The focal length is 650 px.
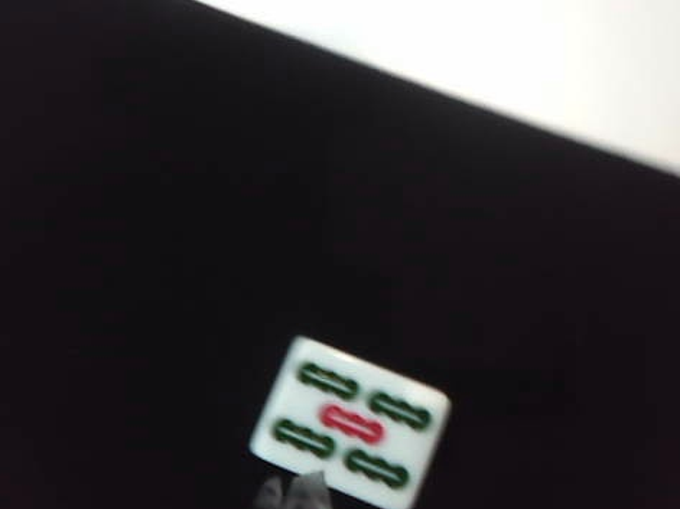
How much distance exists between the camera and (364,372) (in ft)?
0.588

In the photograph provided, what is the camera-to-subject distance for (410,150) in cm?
20.5

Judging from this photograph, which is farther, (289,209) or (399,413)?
(289,209)

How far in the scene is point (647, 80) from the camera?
21.4 cm

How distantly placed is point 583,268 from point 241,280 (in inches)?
4.12

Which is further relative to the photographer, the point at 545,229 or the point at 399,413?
the point at 545,229

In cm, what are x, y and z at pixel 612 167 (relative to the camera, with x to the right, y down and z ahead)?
(8.6, -2.7, 20.7)

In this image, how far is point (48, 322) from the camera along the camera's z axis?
0.630 feet

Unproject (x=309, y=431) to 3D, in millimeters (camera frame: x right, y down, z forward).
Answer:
(-8, 48, 178)

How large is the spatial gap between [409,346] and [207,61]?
0.109 meters

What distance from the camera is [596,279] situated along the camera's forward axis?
7.92 inches

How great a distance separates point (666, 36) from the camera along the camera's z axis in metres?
0.217

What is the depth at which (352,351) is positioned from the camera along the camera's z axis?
7.65 inches

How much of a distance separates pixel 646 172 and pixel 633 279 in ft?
0.114

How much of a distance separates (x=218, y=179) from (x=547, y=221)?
103mm

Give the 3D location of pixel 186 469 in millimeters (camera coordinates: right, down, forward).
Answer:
(-44, 61, 187)

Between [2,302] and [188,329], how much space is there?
0.178 feet

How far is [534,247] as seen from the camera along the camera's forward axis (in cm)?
20.2

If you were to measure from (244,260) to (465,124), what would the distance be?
0.267 ft

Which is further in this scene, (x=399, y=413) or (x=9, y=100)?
(x=9, y=100)

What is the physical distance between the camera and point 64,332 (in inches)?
7.55
